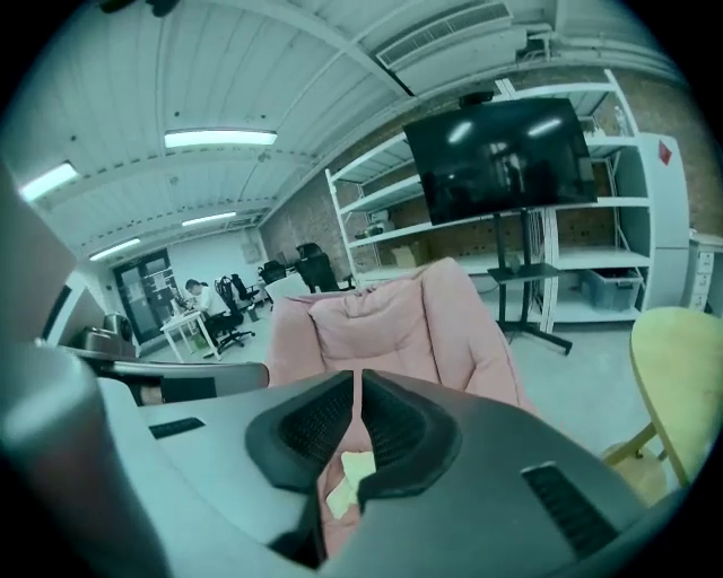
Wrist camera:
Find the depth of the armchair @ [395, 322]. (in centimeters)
Close to 49 cm.
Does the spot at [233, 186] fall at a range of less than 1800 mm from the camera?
No.
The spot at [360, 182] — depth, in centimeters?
That's 224 cm.
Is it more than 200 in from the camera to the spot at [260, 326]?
No.
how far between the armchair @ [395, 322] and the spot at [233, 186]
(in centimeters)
Best guess: 416 cm.
